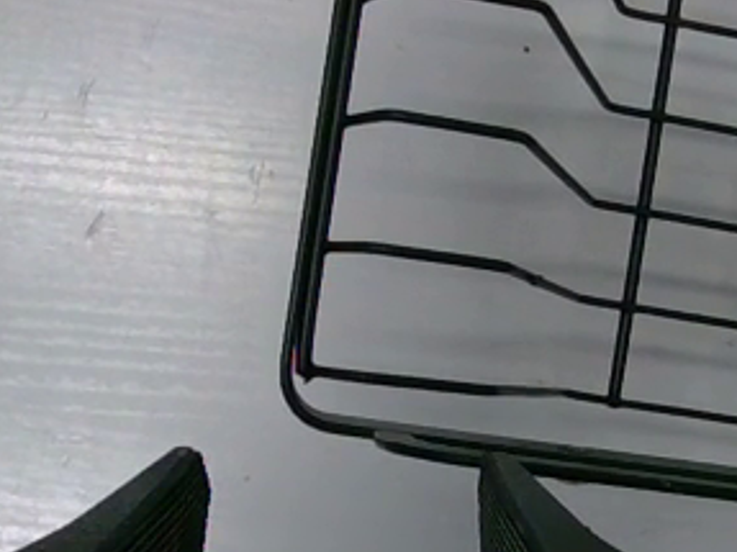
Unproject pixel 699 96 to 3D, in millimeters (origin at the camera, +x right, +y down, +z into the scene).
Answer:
(103, -56, 317)

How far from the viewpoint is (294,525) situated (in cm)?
30.4

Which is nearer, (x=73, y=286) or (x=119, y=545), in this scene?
(x=119, y=545)

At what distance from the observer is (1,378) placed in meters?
0.298

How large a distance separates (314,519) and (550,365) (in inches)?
3.43

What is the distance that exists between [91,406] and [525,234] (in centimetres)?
14.2

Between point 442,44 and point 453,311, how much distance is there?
8.1cm

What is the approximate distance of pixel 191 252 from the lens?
303 millimetres

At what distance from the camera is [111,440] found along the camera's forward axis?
11.81 inches

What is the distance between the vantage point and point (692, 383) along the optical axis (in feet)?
1.031

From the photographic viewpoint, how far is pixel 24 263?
29.9 cm

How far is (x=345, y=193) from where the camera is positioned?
0.307 meters

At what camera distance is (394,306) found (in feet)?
1.010

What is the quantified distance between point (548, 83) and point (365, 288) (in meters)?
0.084

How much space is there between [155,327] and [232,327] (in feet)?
0.075

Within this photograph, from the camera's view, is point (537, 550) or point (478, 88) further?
point (478, 88)

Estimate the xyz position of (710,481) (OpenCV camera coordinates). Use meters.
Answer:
(0.065, 0.039, 0.189)

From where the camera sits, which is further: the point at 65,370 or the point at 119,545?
the point at 65,370

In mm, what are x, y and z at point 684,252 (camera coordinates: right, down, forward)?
(99, -7, 315)

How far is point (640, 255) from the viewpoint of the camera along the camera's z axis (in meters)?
0.311
